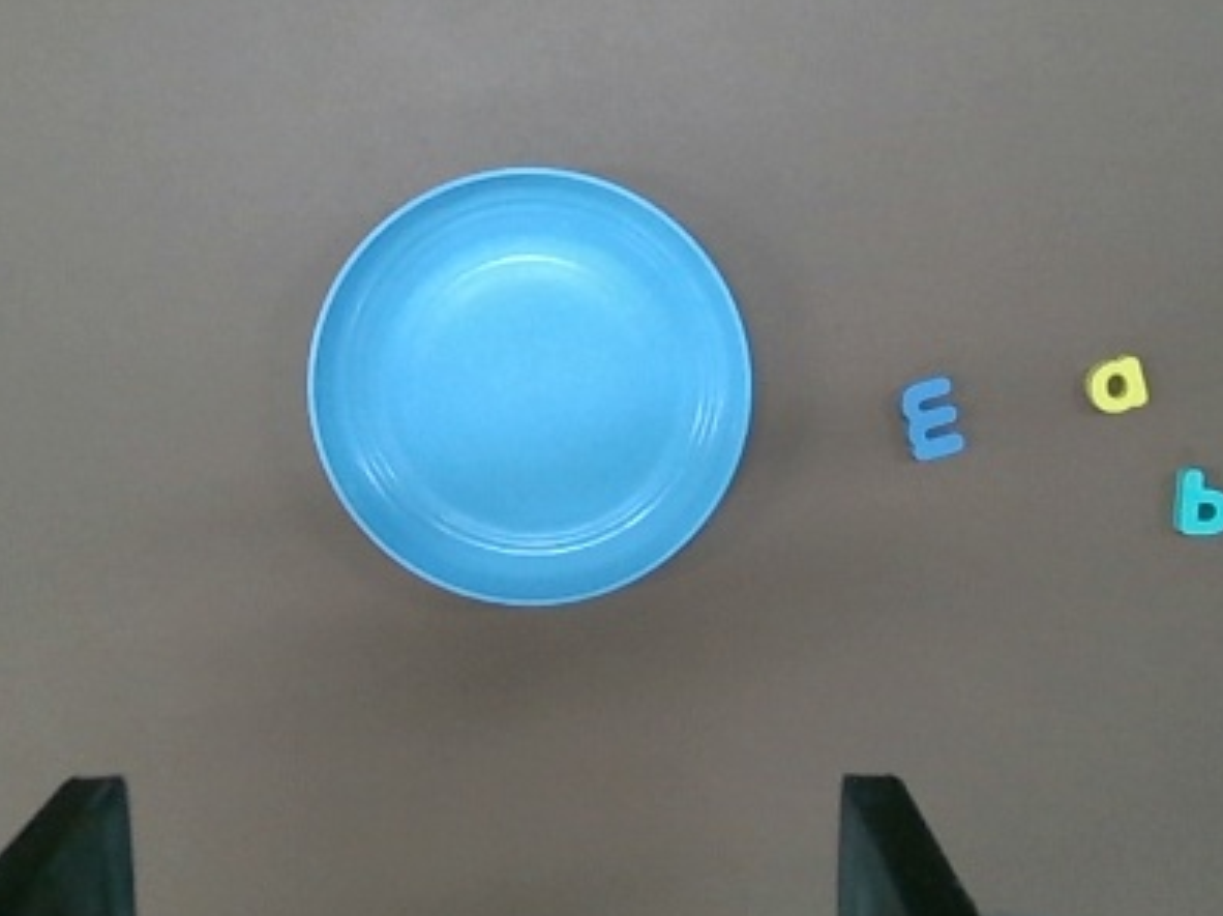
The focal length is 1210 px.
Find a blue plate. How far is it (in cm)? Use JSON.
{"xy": [532, 343], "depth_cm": 55.2}
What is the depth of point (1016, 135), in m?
0.550
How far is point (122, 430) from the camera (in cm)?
56.2
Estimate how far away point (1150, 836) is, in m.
0.586
